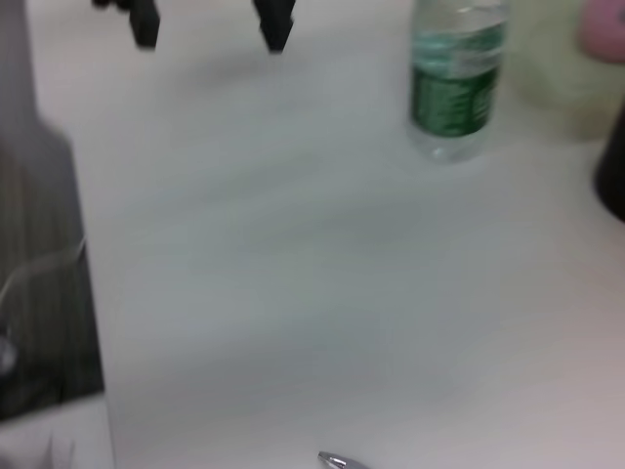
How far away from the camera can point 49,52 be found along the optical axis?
55.0 centimetres

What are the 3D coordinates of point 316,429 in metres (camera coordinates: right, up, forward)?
(-0.001, -0.110, 0.338)

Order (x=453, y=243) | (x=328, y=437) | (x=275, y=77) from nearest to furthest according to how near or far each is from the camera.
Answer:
1. (x=328, y=437)
2. (x=453, y=243)
3. (x=275, y=77)

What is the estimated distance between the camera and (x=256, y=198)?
43.5 centimetres

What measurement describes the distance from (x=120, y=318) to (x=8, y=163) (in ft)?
4.518

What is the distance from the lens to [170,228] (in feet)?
1.398

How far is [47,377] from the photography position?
3.985 feet

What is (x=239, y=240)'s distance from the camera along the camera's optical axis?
0.415 meters

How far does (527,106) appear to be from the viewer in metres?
0.467

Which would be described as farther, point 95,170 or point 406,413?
point 95,170

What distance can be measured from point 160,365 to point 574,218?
0.289 meters

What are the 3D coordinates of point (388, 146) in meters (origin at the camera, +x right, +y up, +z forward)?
(0.053, 0.069, 0.455)

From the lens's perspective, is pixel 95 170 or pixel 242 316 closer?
pixel 242 316

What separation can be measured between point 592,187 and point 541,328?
0.395 feet

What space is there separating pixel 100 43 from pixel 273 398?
0.385 m

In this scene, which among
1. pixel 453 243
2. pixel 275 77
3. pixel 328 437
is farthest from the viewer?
pixel 275 77

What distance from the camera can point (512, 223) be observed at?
407 millimetres

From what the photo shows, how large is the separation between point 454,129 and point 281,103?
0.150 metres

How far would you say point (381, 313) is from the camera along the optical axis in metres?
0.376

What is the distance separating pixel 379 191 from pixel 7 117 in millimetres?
1366

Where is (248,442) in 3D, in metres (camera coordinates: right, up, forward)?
(-0.040, -0.117, 0.337)

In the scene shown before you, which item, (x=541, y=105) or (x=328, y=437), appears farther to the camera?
(x=541, y=105)

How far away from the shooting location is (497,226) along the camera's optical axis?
40.6cm
